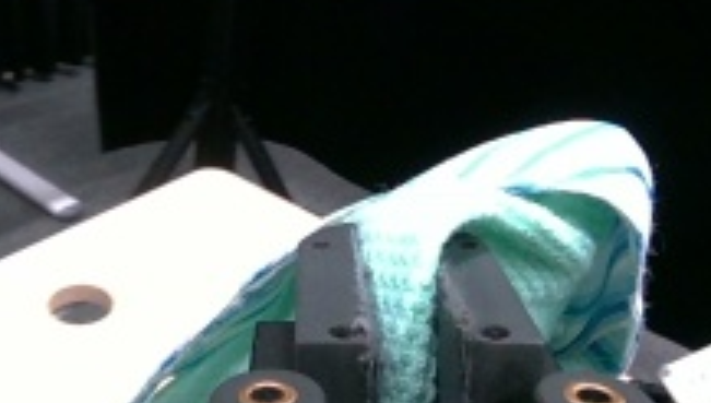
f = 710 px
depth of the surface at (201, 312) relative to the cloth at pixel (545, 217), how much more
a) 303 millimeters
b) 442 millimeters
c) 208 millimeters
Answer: b
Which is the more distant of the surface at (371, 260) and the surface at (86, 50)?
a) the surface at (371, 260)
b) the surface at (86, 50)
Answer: b
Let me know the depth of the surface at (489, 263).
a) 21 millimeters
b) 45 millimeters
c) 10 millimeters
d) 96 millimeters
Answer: d
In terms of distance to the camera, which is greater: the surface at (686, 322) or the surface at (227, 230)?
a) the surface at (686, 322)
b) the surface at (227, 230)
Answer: a
